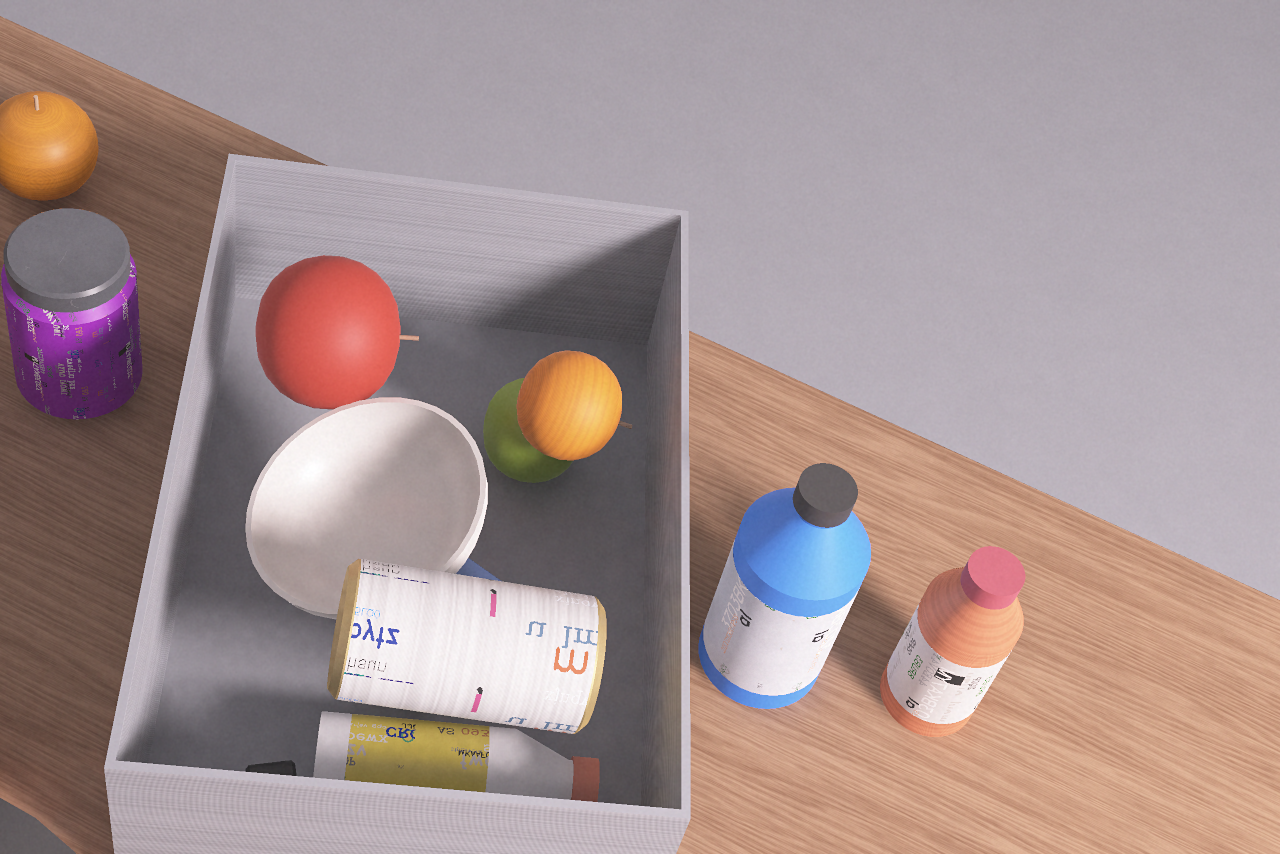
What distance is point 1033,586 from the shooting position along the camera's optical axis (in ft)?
3.709

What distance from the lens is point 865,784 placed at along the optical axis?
1.032m

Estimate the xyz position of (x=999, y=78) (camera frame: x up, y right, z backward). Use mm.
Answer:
(497, 512, -2739)

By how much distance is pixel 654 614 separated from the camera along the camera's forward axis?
3.372ft

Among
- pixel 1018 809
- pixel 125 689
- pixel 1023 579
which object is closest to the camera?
pixel 125 689

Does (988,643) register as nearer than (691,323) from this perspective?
Yes

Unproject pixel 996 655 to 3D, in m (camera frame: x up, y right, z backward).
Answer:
(-0.118, 0.184, -0.992)

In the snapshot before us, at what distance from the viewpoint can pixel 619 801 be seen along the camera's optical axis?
99.9 centimetres

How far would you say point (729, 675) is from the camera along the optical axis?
40.81 inches

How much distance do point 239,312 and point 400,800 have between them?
40.0 cm

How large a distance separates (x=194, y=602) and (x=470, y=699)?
219 mm

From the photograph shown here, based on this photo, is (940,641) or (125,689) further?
(940,641)

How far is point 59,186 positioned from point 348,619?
430mm

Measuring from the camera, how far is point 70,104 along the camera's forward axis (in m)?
1.161

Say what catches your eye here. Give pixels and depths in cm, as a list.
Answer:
- bottle [955, 644]: 98.8 cm

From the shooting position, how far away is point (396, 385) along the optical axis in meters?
1.139

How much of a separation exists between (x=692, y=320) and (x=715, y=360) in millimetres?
1173

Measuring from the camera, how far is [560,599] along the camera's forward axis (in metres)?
0.902
